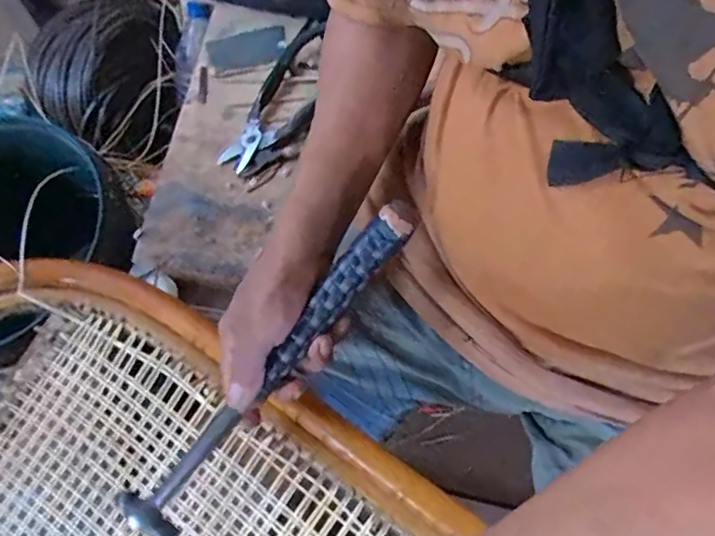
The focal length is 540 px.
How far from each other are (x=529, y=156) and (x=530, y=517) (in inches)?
7.94

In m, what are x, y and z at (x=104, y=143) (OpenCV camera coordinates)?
(-0.396, -0.196, 0.854)

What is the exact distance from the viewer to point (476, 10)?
282 mm

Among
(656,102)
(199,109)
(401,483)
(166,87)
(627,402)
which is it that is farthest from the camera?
(166,87)

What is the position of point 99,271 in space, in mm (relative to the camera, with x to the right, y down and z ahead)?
(-235, 3, 495)

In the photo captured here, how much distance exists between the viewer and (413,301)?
17.11 inches

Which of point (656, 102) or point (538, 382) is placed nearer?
point (656, 102)

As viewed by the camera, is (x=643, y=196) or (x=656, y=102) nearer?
(x=656, y=102)

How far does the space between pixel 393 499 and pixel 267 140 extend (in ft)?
1.331

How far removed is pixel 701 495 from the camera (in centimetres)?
25.5

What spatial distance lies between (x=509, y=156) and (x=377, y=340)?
21.3 cm

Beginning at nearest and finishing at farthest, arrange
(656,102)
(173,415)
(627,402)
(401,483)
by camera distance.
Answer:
1. (656,102)
2. (627,402)
3. (401,483)
4. (173,415)

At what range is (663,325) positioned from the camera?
13.05 inches

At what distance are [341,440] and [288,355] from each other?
0.106 metres

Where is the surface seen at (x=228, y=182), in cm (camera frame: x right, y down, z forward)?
(-14.8, -9.8, 62.7)

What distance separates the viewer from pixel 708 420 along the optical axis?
27.0cm

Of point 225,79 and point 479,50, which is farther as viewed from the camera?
point 225,79

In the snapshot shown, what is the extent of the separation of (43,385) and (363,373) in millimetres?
286

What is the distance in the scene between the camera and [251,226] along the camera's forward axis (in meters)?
0.604

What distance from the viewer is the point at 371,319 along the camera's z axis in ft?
1.506

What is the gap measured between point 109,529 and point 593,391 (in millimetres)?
411

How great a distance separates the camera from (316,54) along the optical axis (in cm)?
67.7

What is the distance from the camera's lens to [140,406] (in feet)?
1.569
